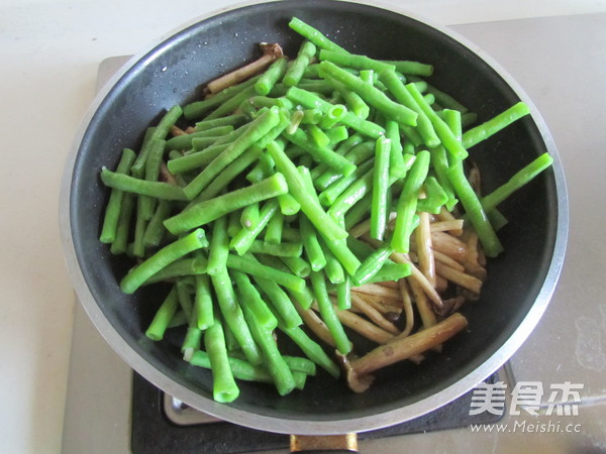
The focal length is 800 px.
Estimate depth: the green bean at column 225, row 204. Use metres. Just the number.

0.406

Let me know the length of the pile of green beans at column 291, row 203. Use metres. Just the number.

0.232

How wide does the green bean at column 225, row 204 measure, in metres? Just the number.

0.009

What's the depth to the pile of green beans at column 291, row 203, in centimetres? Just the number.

39.9

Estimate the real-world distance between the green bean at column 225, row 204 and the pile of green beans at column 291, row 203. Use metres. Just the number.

0.034

